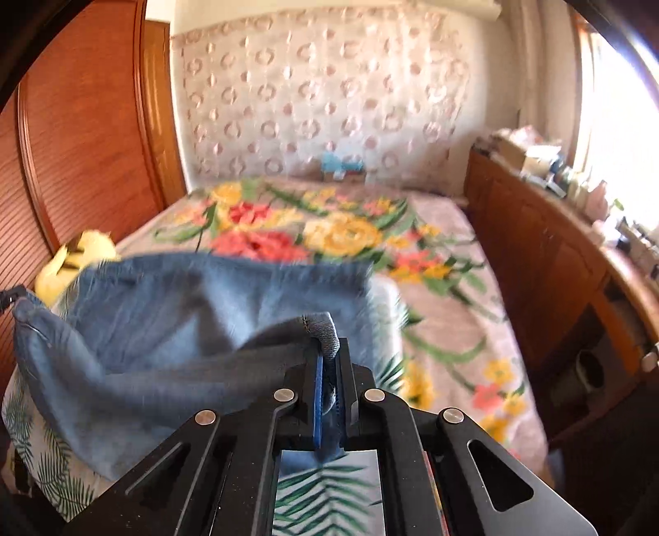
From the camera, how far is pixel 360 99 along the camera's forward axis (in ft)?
5.006

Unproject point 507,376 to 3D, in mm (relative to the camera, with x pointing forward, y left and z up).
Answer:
(437, -389, -199)

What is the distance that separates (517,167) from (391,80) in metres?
1.043

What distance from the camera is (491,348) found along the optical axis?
495 mm

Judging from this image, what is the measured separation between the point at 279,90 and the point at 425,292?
180.5 centimetres

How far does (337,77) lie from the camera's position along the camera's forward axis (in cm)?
143.6

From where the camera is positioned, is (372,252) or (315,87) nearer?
(372,252)

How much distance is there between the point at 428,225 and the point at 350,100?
49.18 inches

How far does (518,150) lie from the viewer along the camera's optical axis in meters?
1.028

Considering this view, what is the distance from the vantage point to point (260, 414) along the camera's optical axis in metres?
0.068

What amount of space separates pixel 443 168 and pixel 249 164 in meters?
1.542

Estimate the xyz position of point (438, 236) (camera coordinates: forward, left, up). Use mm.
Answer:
(902, -415, 175)

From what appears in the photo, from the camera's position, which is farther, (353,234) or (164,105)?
(164,105)

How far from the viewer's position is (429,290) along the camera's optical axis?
665mm

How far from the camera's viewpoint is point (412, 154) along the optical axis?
1.697m

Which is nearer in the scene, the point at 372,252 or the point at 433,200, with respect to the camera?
the point at 372,252

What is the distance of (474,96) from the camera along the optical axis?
1308 millimetres
